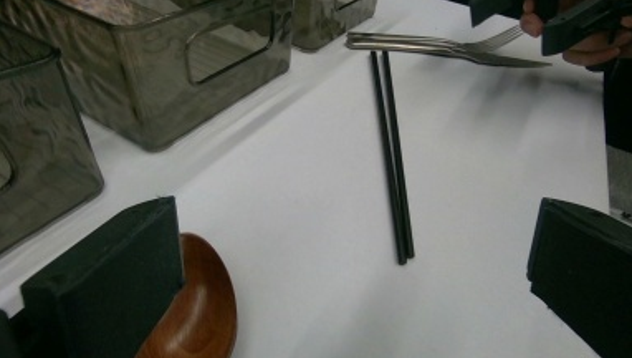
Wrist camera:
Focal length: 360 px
the spot at (330, 73) camera depth = 31.9 centimetres.
the spot at (237, 148) camera depth = 23.5 centimetres.
the spot at (358, 262) camera depth = 18.2 centimetres.
the spot at (296, 340) camera depth = 15.0 centimetres.
the spot at (323, 168) camera depth = 23.0 centimetres.
the spot at (105, 310) camera depth = 6.0 centimetres.
distance between the spot at (105, 310) and the spot at (296, 340) = 10.5 centimetres.
the spot at (591, 317) range from camera = 6.9 centimetres.
